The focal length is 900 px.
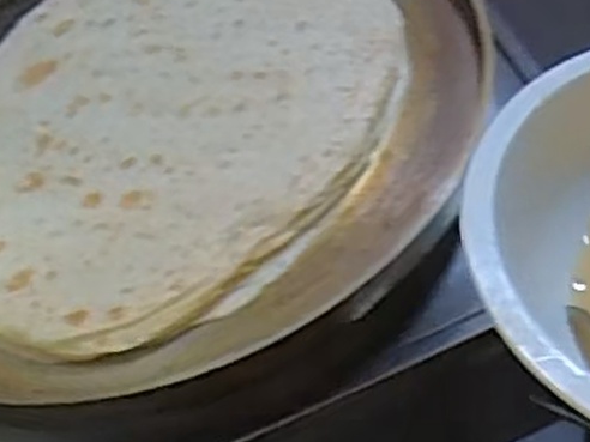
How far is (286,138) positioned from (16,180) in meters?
0.223

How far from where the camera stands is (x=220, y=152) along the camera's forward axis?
752 mm

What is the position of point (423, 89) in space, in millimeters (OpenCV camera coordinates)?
(112, -115, 775)

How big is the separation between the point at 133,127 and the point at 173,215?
0.112m

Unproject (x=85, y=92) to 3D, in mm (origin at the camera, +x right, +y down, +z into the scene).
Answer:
(-178, -114, 842)

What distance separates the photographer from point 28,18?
91.2 centimetres

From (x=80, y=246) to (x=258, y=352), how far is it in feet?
0.611

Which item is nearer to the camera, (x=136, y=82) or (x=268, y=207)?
(x=268, y=207)

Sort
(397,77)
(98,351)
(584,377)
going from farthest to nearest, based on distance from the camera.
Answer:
(397,77)
(98,351)
(584,377)

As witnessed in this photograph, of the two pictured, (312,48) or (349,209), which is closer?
(349,209)

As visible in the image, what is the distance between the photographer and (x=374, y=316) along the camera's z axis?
2.175 ft

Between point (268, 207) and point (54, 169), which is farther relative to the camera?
point (54, 169)

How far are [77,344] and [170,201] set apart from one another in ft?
0.419

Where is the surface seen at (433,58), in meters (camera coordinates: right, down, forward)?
(0.126, -0.148, 0.807)

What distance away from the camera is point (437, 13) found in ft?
2.766

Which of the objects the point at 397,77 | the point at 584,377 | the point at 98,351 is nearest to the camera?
the point at 584,377

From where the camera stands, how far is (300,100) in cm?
77.7

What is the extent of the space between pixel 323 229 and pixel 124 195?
0.164 m

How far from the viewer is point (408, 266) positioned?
66.6 cm

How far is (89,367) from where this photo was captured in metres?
0.677

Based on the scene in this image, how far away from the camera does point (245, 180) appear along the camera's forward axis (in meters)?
0.727

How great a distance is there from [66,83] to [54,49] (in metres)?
0.049

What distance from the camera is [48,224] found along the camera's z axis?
0.761 m
